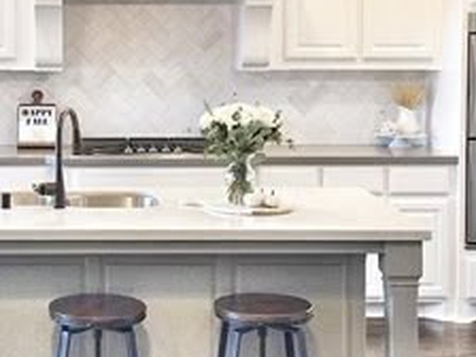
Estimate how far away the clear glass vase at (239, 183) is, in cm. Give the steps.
Edge pixels: (246, 155), (247, 206)
Actual span ≈ 18.8 cm
Span in pixels = √((247 − 246)² + (206 − 155)²) = 51 px
Focal length ≈ 1030 px
Depth = focal length × actual span ÷ span in pixels = 1030 × 18.8 ÷ 51 = 379.7 cm
